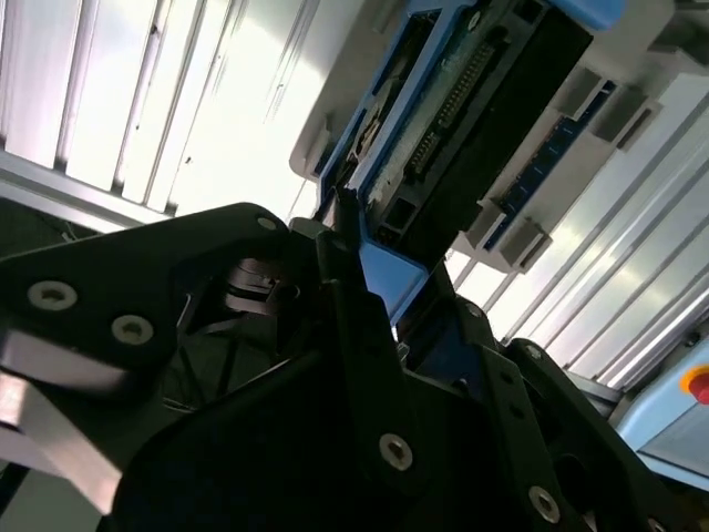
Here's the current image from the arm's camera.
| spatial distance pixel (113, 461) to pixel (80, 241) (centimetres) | 3.9 |
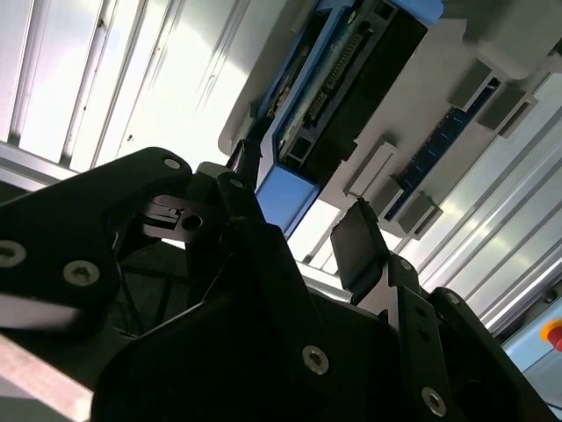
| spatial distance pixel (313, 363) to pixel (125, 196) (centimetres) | 5.6 |
